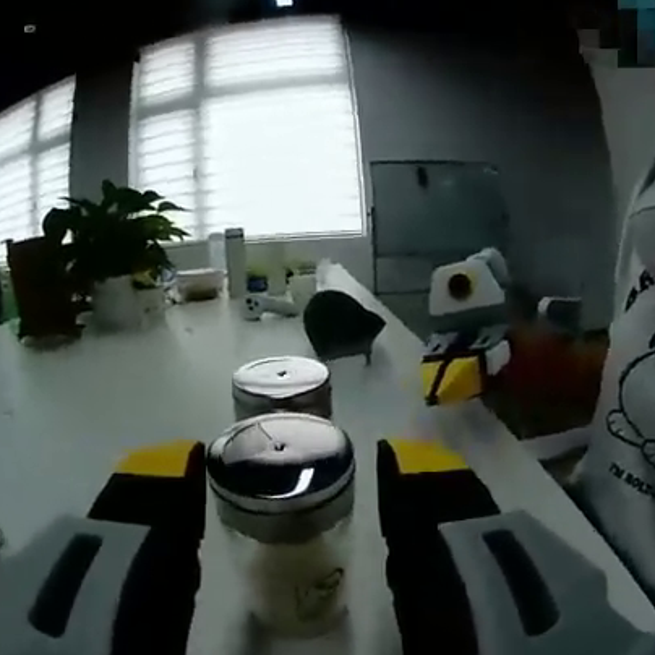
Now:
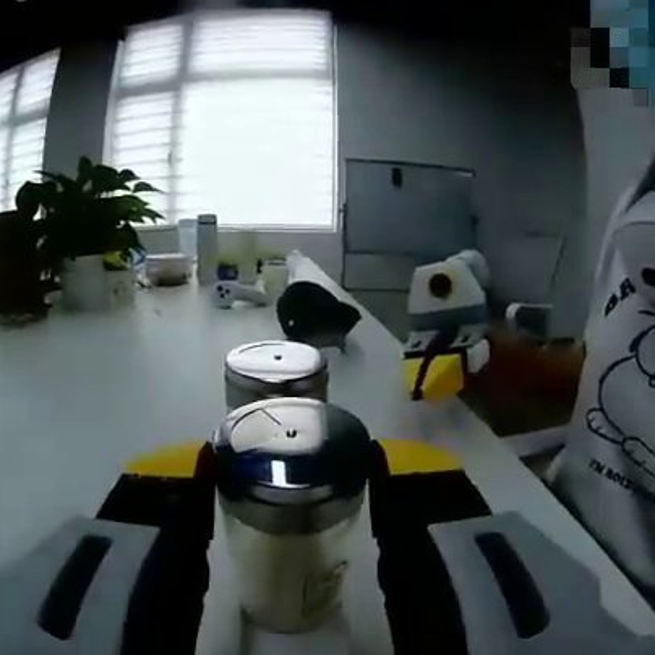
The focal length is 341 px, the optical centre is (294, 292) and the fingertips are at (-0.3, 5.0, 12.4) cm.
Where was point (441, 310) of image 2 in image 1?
[461, 311]
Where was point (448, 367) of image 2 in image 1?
[464, 370]
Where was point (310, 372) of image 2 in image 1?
[312, 386]
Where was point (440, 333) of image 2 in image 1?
[459, 335]
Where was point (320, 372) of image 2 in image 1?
[322, 386]
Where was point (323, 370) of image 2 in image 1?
[325, 384]
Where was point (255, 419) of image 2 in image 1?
[248, 433]
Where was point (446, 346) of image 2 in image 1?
[465, 348]
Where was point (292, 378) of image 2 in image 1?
[294, 393]
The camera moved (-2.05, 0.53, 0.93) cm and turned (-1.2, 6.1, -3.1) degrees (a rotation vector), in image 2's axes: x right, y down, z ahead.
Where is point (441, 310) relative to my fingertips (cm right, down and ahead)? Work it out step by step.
In image 1: (461, 311)
Lens distortion: too large to triangulate
Estimated depth ≈ 30.9 cm
Right of the camera ≈ 14.3 cm
Down from the camera ≈ 1.7 cm
Offset = (right, down, depth) - fingertips = (14.3, 1.7, 30.9) - (-0.3, 5.0, 12.4) = (14.6, -3.3, 18.5) cm
Is that point where the fingertips would close? no
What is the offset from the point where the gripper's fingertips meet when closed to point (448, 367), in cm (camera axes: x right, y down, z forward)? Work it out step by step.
In image 1: (464, 370)
Lens distortion: too large to triangulate
Estimated depth ≈ 26.4 cm
Right of the camera ≈ 13.1 cm
Down from the camera ≈ 6.3 cm
Offset = (right, down, depth) - fingertips = (13.1, 6.3, 26.4) - (-0.3, 5.0, 12.4) = (13.4, 1.3, 14.0) cm
Is that point where the fingertips would close? no
